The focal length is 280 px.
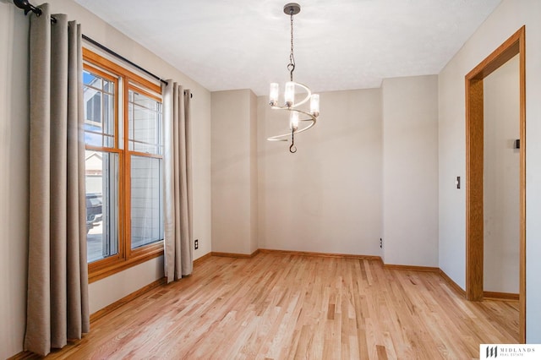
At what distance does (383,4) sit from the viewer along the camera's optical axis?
240cm

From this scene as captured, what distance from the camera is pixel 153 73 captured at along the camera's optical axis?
11.1 feet

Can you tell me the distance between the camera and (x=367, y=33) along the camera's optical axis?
9.41ft

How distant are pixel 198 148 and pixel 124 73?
165 centimetres

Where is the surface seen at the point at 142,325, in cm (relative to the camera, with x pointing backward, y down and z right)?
(-250, 130, -115)

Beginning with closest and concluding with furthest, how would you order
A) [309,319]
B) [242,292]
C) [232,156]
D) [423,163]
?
[309,319] → [242,292] → [423,163] → [232,156]

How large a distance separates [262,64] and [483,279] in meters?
3.59

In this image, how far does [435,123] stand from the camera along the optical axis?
4.00 meters

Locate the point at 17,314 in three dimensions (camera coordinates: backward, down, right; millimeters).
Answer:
(-1978, 954, -1791)

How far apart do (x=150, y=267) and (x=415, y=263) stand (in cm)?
362

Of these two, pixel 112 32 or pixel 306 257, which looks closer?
pixel 112 32

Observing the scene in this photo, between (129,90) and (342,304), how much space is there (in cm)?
329

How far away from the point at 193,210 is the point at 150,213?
82cm

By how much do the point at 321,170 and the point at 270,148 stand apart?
983 millimetres

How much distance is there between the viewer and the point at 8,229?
6.31ft

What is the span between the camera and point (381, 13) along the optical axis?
8.27 ft

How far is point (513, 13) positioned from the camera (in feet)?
7.18

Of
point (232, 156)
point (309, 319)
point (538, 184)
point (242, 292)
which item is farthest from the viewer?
point (232, 156)

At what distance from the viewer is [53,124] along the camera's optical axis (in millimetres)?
2117

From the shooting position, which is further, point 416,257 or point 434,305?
point 416,257

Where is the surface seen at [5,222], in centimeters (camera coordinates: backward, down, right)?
(-191, 29, -181)

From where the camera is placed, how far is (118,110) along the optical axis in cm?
297
